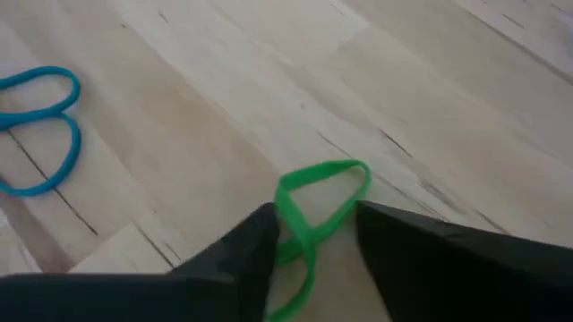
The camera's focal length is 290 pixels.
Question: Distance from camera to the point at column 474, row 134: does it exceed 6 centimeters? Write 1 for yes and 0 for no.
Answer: 1

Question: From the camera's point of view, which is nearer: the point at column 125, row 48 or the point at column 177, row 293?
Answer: the point at column 177, row 293

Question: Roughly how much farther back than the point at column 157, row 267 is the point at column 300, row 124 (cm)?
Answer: 2.0 centimeters

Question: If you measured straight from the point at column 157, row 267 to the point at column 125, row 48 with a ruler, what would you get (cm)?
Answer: 10.1 centimeters

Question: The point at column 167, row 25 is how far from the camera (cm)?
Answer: 14.0 centimeters

